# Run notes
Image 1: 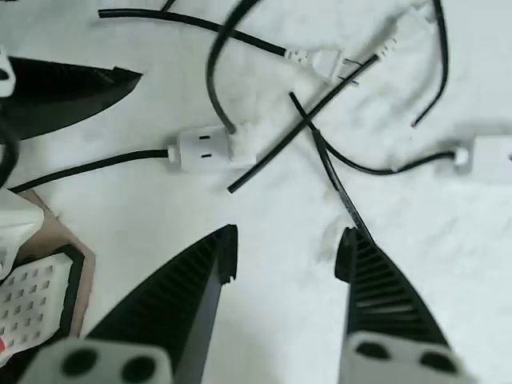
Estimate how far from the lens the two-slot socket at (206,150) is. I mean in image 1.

approximately 9.1 in

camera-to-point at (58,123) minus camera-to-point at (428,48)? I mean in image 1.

approximately -3.7 in

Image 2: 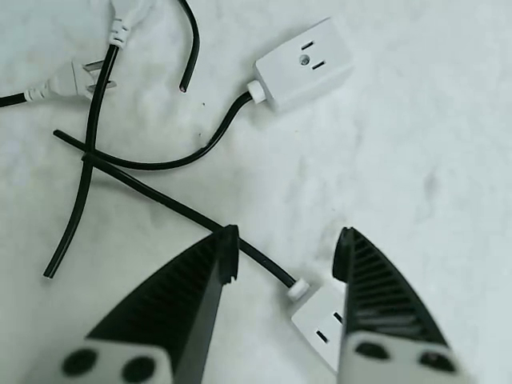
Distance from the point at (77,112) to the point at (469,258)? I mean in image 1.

approximately 9.6 in

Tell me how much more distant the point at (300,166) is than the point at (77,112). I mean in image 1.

approximately 3.7 in

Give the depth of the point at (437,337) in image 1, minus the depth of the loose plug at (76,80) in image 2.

-4.6 in

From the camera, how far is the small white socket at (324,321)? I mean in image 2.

approximately 6.8 in

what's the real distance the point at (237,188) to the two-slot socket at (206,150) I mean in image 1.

approximately 1.2 in

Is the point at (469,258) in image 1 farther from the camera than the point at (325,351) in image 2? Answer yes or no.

yes

